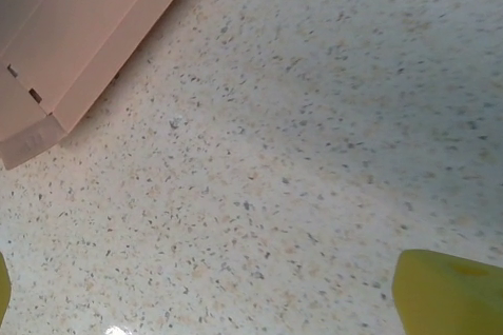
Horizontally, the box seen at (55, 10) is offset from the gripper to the left.
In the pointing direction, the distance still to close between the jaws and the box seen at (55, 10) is 28.9 cm.
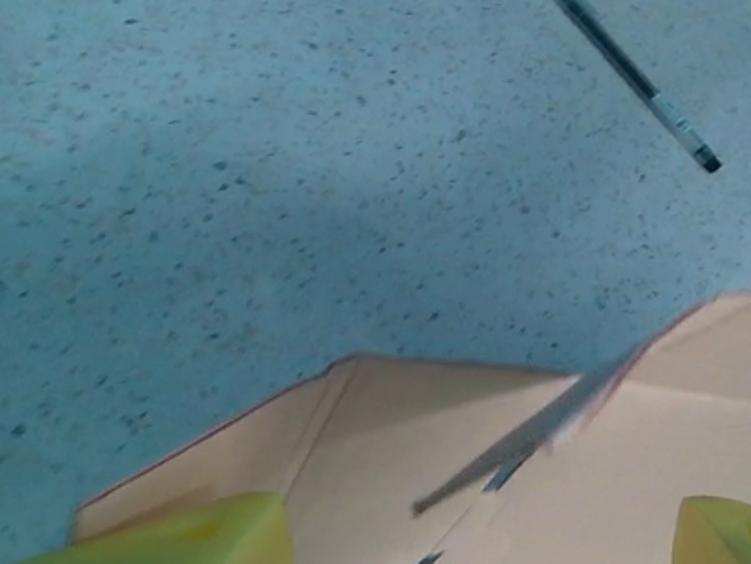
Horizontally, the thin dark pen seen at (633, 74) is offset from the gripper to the right.
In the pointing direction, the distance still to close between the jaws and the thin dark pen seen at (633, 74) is 34.1 cm.
